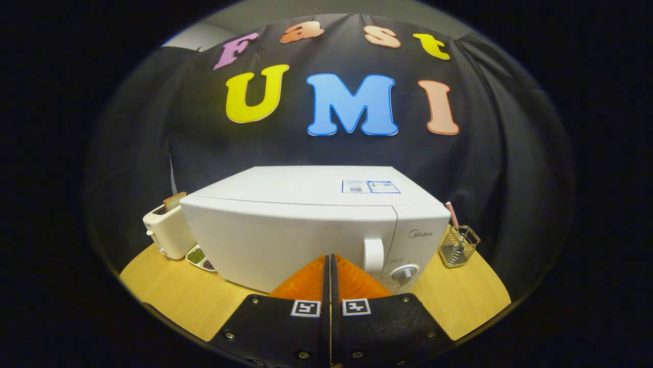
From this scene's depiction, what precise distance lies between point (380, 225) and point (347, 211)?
36mm

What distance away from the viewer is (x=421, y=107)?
519 mm

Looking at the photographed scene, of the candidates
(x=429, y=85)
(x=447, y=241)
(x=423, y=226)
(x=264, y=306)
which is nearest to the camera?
(x=264, y=306)

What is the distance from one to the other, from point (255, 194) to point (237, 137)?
22.43 inches

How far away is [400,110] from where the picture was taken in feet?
1.759

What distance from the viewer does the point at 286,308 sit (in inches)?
2.40

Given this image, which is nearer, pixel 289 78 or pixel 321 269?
pixel 321 269

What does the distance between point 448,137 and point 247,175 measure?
731 mm

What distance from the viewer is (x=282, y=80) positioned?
0.532 meters

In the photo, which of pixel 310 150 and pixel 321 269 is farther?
pixel 310 150

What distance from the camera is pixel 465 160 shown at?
21.09 inches

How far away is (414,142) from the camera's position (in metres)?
0.569

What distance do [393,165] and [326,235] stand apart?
53.0cm

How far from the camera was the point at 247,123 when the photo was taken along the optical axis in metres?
0.591

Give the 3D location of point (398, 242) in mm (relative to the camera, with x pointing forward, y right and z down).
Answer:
(164, 73, 64)

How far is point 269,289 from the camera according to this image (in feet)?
0.800

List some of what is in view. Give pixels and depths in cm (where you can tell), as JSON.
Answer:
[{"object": "round dial", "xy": [404, 272], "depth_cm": 18.2}, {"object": "wooden table", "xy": [168, 291]}, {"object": "striped straw", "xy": [453, 214]}, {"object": "wire holder", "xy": [459, 246]}, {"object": "small dish", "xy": [200, 257], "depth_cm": 33.9}, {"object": "handle", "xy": [373, 255], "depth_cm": 14.9}]

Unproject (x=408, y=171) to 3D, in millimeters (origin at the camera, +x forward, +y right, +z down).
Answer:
(606, 306, -87)
